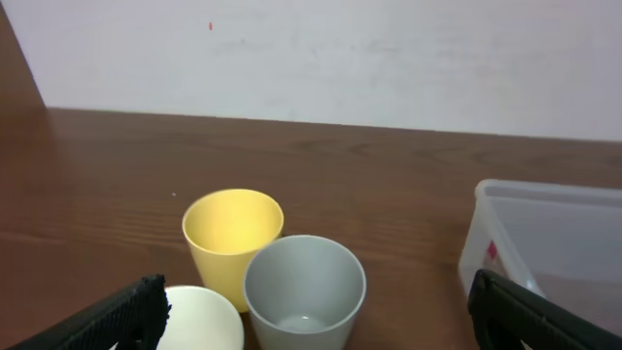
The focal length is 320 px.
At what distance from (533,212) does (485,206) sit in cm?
6.1

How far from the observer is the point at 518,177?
48.2 cm

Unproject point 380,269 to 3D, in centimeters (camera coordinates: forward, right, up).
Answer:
(32.0, 7.0, -9.5)

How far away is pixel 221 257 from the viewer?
21.7 cm

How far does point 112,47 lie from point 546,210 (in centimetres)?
67.4

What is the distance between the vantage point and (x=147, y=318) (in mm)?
84

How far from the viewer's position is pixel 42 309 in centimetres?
26.6

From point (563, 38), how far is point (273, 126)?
505 mm

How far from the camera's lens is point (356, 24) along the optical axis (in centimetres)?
51.3

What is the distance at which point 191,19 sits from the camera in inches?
20.61

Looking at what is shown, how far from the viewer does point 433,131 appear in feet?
1.987

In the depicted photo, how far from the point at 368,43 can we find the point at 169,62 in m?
0.349

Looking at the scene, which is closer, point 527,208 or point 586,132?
point 527,208

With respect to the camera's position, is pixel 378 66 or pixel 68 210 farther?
pixel 378 66

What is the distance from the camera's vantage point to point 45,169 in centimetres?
44.3

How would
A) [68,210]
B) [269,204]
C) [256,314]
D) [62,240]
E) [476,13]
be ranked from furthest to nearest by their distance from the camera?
[476,13] > [68,210] > [62,240] > [269,204] > [256,314]

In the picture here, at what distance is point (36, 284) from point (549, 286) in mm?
485

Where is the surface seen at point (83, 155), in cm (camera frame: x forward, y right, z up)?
(47.8, -34.4, 2.9)

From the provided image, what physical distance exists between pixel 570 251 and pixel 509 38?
1.220ft

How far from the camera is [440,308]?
283 mm

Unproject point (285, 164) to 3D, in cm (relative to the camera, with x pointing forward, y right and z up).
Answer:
(48.1, -3.9, 1.5)

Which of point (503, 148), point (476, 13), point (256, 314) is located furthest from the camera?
point (503, 148)

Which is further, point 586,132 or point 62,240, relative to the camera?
point 586,132
